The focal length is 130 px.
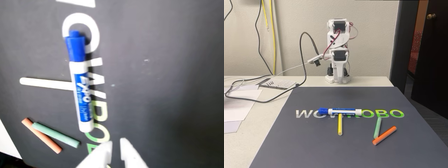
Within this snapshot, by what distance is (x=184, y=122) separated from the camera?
0.454 feet

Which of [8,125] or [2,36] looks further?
[8,125]

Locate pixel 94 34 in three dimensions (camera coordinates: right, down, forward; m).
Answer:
(-0.017, -0.048, 0.124)

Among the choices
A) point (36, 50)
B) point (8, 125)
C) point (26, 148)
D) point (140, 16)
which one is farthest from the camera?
point (26, 148)

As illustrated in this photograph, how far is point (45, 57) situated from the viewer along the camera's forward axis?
0.151 m

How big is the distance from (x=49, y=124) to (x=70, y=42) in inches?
5.82

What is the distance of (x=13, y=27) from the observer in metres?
0.146

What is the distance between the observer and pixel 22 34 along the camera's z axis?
0.480 feet

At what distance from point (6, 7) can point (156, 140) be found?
0.234m

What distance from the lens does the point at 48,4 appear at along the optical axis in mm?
124

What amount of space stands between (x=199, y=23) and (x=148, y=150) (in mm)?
157

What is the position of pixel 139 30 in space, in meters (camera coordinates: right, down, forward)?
(0.025, -0.047, 0.112)

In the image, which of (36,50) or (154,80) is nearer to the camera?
(154,80)

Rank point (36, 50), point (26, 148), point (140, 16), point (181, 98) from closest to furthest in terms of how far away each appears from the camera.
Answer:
point (140, 16) → point (181, 98) → point (36, 50) → point (26, 148)

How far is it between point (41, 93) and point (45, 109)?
0.090ft

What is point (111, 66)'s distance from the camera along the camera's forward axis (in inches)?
5.22

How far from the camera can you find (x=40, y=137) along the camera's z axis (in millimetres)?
210

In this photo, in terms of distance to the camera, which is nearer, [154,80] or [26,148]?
[154,80]

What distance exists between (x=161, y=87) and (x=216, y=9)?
2.96 inches

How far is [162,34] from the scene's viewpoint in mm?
109

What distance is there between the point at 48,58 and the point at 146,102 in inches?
4.95

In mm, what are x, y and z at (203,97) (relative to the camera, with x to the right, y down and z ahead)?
(88, 13, 122)

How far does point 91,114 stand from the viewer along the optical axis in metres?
0.157
